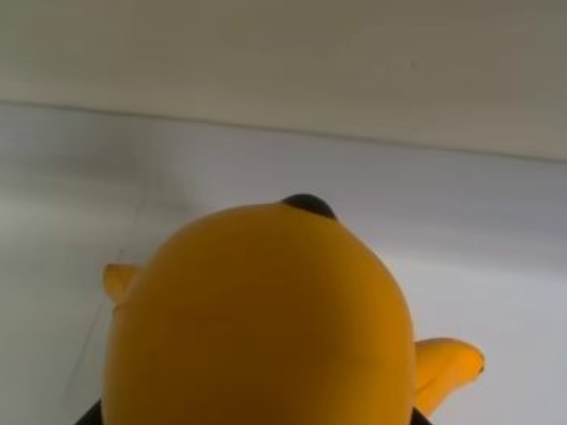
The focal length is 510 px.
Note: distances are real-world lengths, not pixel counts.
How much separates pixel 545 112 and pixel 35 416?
239 millimetres

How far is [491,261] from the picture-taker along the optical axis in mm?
222

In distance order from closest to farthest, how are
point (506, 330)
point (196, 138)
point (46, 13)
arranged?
1. point (506, 330)
2. point (46, 13)
3. point (196, 138)

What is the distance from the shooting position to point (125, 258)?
221 mm

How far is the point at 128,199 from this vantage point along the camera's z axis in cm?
24.0

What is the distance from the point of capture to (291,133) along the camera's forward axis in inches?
10.41

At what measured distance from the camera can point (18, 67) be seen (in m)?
0.255

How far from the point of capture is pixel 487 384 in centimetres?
19.0

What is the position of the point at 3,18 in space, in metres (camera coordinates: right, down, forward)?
(-0.133, -0.093, 0.232)

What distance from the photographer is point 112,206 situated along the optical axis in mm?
238

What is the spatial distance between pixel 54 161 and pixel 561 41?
0.753 ft

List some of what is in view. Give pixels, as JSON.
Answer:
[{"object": "toy", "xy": [258, 359]}]

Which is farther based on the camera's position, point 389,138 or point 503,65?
point 389,138

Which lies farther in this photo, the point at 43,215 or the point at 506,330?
the point at 43,215

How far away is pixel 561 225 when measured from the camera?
0.233 metres

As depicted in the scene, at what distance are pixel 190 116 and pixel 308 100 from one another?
0.210 feet

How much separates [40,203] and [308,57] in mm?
144

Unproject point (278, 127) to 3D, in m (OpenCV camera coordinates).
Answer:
(-0.003, -0.043, 0.262)
